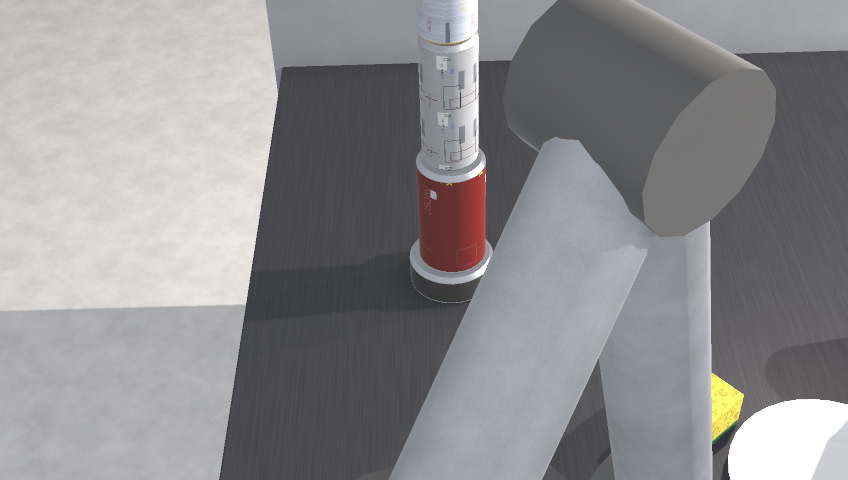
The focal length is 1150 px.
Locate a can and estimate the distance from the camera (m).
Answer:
(449, 103), 1.011 m

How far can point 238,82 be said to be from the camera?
2802 mm

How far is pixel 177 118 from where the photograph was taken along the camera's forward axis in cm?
269.5

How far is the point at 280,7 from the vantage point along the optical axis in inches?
56.61

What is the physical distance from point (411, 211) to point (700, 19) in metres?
0.477

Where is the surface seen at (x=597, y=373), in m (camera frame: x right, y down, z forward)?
(0.163, 0.126, 1.082)

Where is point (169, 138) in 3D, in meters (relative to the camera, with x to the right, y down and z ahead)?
(-0.583, -0.233, 2.636)

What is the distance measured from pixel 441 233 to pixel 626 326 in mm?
500

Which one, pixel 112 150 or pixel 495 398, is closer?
pixel 495 398

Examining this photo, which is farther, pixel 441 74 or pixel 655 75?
pixel 441 74

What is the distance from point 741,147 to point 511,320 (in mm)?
131

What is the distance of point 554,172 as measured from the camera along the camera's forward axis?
51.6cm

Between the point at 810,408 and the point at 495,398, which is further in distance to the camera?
the point at 810,408

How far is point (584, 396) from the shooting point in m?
1.061

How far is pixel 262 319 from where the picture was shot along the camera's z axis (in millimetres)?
1149

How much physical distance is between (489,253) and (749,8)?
53.9cm

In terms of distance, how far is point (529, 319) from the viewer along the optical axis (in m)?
0.508

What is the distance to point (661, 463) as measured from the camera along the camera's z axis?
0.712 metres
